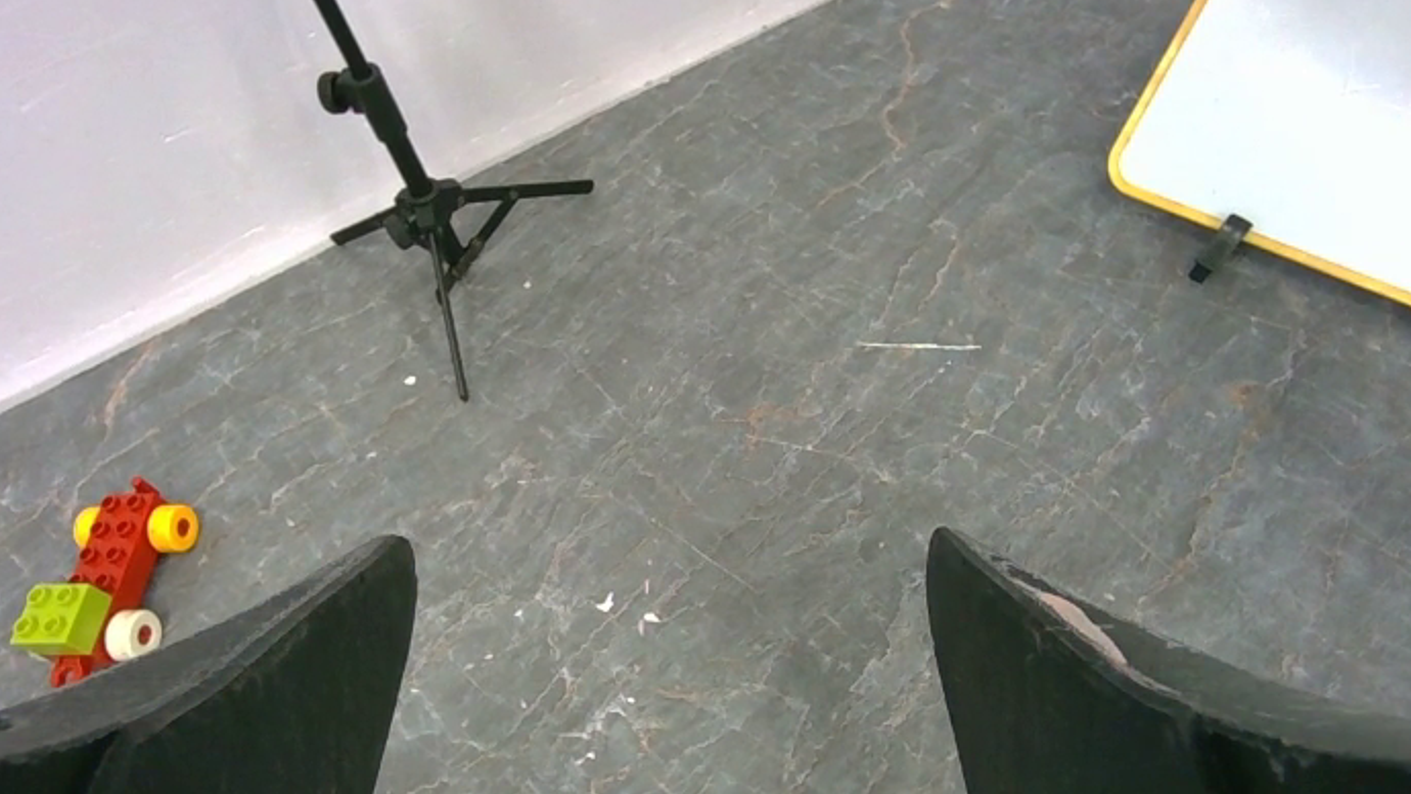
Hey, how wide's the green brick?
[A] 1.5 inches
[B] 2.3 inches
[C] 1.0 inches
[A] 1.5 inches
Where along the depth axis is the green brick, counting from the camera?
[A] 36.6 inches
[B] 17.2 inches
[C] 8.1 inches
[D] 77.6 inches
[B] 17.2 inches
how far between the green brick near x=60, y=625 and the whiteboard near x=1330, y=123
[A] 52.9 inches
[B] 27.7 inches
[B] 27.7 inches
